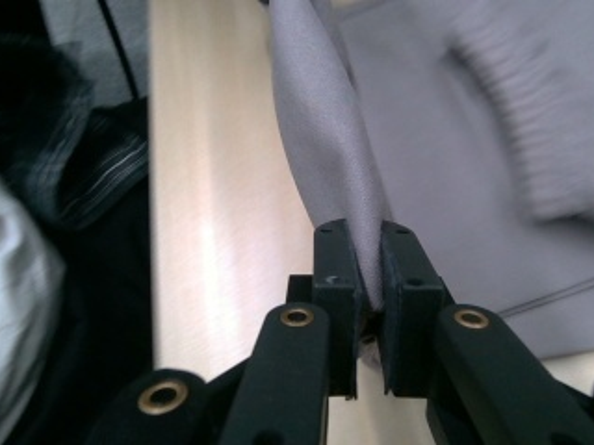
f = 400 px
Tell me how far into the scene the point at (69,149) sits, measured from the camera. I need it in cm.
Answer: 26.7 centimetres
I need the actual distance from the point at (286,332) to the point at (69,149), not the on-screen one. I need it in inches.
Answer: 10.0 inches
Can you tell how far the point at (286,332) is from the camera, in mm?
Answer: 68 millimetres
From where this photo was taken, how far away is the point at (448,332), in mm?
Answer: 66 millimetres
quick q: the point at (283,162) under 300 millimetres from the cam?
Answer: yes
